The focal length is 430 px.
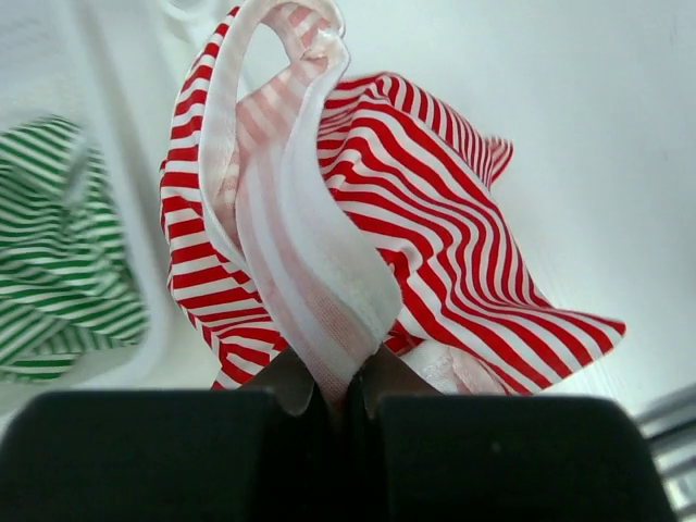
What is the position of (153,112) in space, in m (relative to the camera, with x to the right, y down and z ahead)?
(-0.182, -0.142, 0.391)

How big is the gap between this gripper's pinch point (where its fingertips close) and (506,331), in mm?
58

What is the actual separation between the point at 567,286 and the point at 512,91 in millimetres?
187

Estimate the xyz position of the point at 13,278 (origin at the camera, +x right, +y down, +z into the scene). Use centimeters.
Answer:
(-22.9, 1.0, 28.5)

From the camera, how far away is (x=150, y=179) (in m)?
0.379

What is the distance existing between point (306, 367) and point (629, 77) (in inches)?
17.95

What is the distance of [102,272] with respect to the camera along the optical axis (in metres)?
0.302

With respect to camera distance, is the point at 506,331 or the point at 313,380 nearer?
the point at 313,380

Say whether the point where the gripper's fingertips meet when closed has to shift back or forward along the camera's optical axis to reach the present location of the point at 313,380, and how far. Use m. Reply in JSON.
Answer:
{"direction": "back", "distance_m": 0.059}

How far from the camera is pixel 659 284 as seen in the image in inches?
14.22

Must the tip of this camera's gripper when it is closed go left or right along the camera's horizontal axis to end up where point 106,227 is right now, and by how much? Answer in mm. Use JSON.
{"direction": "left", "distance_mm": 170}

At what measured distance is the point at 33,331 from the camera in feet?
0.973

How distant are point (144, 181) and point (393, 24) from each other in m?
0.278

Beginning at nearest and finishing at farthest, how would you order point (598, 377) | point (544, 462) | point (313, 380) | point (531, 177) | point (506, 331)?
point (544, 462) < point (313, 380) < point (506, 331) < point (598, 377) < point (531, 177)

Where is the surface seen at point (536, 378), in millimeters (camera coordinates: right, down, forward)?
(68, 42, 154)

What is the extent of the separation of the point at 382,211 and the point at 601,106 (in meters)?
0.361

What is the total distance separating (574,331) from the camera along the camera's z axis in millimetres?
158

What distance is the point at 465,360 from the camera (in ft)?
0.479

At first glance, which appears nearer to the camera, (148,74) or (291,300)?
(291,300)

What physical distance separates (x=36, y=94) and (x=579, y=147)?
0.502 metres

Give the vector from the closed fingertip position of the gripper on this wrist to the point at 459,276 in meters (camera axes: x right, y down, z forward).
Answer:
(0.041, -0.015, 0.003)

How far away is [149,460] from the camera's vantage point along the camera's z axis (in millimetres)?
31

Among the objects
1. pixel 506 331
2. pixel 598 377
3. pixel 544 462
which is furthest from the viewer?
pixel 598 377

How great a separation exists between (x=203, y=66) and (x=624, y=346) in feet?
1.232

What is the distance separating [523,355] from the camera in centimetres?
15.2

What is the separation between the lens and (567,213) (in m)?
0.372

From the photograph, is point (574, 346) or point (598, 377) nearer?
point (574, 346)
